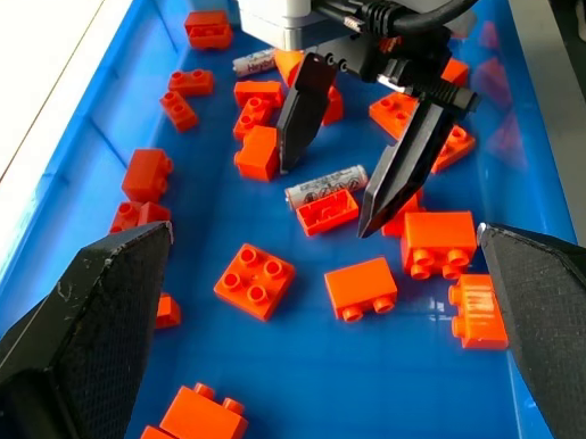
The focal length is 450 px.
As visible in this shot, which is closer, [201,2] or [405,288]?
[405,288]

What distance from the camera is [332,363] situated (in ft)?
0.671

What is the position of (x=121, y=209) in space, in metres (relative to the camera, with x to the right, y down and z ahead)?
(-0.096, -0.005, 0.248)

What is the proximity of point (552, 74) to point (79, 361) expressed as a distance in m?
0.323

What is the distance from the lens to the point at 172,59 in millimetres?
320

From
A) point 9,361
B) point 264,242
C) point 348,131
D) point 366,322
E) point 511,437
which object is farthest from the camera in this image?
point 348,131

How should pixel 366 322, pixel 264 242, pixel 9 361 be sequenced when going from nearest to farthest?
pixel 9 361 < pixel 366 322 < pixel 264 242

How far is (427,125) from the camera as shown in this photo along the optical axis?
18.9 centimetres

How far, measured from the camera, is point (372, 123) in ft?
0.911

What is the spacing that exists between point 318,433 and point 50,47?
371mm

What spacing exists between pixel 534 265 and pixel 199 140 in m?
0.238

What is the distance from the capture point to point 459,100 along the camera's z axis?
0.184 meters

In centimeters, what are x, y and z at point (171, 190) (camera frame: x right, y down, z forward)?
(-7.3, -1.7, 26.7)

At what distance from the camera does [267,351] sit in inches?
8.27

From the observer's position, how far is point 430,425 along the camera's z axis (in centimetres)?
18.7

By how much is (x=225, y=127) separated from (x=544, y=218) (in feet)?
0.633

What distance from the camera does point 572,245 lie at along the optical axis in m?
0.079

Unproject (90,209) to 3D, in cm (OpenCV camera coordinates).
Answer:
(-10.6, -0.5, 23.1)

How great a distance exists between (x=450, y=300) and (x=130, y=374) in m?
0.165

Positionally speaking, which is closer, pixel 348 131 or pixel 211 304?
pixel 211 304

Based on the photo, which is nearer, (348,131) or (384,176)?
(384,176)

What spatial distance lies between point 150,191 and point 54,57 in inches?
7.89

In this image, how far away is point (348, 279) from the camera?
0.689ft
